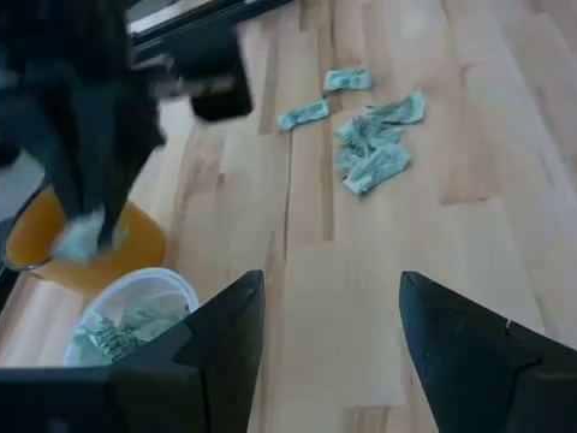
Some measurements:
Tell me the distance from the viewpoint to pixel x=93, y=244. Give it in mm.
About 186 millimeters.

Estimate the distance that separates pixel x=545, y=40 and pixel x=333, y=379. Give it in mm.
About 351 millimeters.

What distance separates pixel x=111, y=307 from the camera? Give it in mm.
About 268 millimeters.

